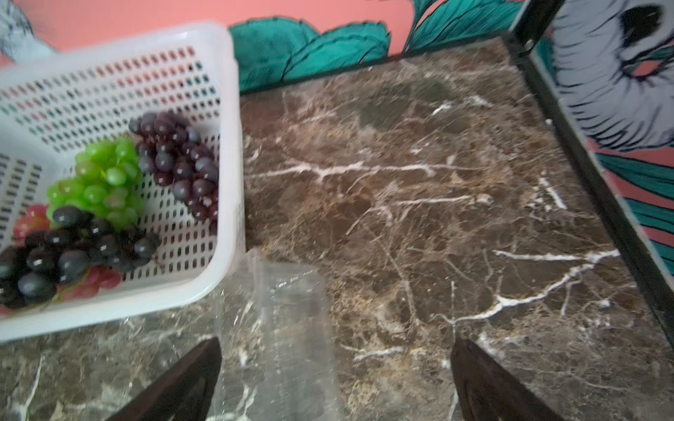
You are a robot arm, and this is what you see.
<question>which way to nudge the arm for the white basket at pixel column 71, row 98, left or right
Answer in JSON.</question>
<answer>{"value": "left"}</answer>
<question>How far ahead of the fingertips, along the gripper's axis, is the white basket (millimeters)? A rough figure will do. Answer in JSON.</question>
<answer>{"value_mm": 238}</answer>
